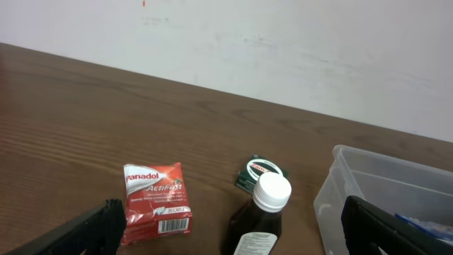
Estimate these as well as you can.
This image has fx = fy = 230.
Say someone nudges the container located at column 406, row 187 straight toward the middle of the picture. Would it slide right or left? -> left
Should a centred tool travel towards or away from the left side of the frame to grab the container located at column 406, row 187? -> away from
